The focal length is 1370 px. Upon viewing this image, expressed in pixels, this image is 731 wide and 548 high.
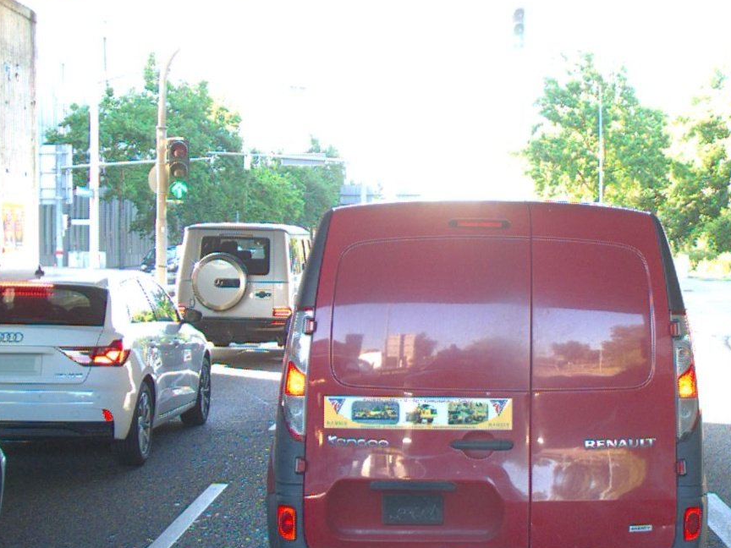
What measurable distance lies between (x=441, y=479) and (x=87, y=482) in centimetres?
506

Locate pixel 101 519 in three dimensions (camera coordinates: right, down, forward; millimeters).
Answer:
(-1567, 1403, 8372)

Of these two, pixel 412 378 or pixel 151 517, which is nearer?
pixel 412 378

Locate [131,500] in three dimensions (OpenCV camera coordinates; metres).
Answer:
(-1.49, 1.38, 8.95)

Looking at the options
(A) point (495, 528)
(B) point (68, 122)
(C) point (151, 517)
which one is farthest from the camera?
(B) point (68, 122)

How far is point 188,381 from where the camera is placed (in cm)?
1200

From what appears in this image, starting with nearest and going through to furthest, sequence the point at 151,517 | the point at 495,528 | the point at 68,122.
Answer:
the point at 495,528 < the point at 151,517 < the point at 68,122

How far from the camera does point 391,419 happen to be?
200 inches

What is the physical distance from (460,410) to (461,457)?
0.57 ft

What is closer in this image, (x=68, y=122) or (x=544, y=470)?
(x=544, y=470)

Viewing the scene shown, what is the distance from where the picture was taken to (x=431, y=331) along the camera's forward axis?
5.08m

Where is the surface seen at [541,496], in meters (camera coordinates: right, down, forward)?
(0.65, 0.79, 5.03)

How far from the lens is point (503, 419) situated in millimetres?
5069

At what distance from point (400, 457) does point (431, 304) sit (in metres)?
0.55

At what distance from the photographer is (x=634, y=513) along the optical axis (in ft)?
16.6

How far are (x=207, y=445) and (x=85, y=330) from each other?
78.0 inches

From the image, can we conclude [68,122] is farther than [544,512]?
Yes

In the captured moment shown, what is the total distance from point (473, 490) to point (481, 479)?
0.05 metres

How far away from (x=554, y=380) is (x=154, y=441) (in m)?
6.15

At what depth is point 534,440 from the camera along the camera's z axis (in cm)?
506

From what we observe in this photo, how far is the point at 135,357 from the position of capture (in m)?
10.2

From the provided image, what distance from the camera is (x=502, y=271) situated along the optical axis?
5110mm

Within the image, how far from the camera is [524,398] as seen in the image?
199 inches
